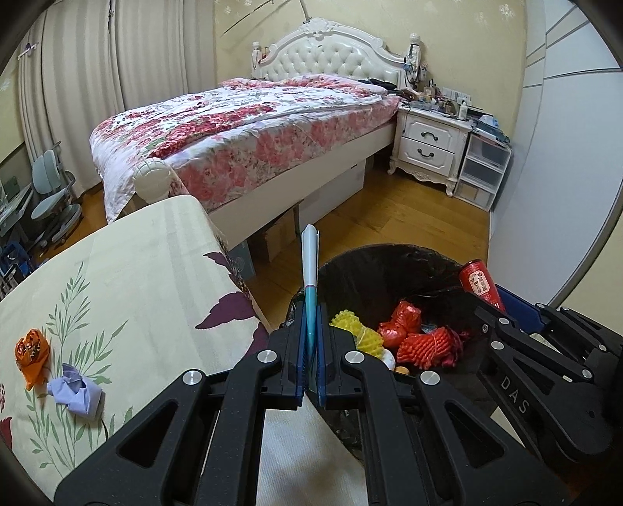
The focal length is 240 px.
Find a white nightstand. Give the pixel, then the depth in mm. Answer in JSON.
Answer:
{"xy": [428, 144], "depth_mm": 1400}

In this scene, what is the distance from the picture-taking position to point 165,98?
1949 mm

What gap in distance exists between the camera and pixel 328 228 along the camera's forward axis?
124.0 cm

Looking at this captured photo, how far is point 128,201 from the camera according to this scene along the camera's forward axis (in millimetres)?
435

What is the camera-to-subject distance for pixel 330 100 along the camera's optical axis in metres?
0.950

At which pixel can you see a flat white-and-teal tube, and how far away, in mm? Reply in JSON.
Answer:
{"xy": [310, 257], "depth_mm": 135}

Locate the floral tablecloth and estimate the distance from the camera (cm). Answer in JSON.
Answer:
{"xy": [136, 273], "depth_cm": 19.1}

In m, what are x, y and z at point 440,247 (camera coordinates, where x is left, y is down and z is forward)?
(-0.677, -0.020, 1.141)

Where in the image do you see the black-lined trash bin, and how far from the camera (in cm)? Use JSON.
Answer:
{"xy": [389, 251], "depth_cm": 32.3}

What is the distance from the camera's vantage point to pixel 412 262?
12.73 inches

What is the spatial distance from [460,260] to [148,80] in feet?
10.635

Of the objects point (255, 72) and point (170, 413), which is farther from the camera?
point (255, 72)

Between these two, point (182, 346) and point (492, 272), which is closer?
point (182, 346)

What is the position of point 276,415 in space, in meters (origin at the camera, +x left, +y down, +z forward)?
(0.022, 0.099, 0.119)

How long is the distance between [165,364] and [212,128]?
653mm

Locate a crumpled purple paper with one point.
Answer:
[76,395]

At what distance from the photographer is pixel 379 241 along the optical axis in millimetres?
1174

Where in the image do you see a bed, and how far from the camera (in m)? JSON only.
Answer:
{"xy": [253, 129], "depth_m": 0.637}

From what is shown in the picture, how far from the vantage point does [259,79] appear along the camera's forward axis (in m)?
2.163

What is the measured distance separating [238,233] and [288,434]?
28.58 inches

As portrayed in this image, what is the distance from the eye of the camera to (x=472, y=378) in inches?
8.09

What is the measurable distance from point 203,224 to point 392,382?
0.249 meters
